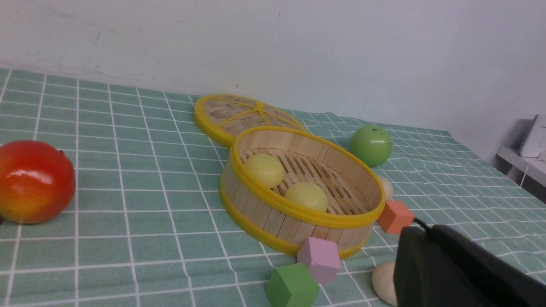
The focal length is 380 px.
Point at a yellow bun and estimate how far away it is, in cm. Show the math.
Position in the image: (264, 166)
Edge pixels: (252, 156), (281, 182)
Size in the image = √((281 − 252)² + (182 − 156)²) = 39 px
Real size ≈ 5.2 cm
Distance from the camera = focal length × real size ÷ size in the image = 380 × 5.2 ÷ 39 = 50.7 cm
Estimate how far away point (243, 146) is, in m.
0.545
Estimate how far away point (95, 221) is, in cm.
39.7
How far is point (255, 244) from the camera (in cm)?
45.1
